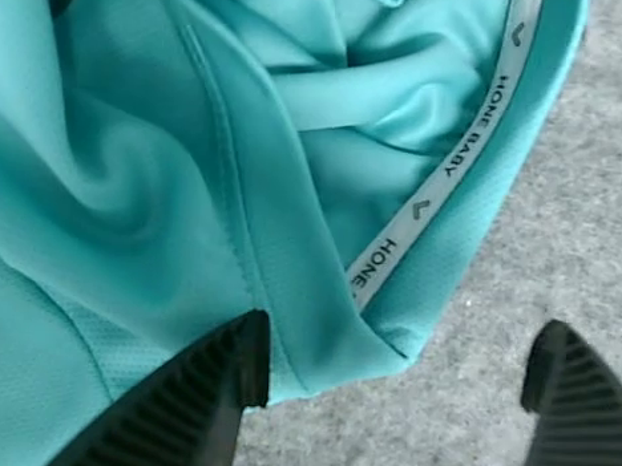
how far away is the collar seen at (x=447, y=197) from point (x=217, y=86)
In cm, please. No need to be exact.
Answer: Roughly 6 centimetres.
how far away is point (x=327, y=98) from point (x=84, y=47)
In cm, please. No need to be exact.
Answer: Roughly 6 centimetres.
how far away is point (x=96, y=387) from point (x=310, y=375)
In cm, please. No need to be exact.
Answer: Roughly 5 centimetres.
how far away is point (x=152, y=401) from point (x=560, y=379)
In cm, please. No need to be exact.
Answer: Roughly 7 centimetres.
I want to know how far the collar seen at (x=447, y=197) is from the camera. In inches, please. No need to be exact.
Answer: Its depth is about 6 inches.
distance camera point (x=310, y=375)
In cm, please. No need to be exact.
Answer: It's roughly 14 centimetres from the lens.
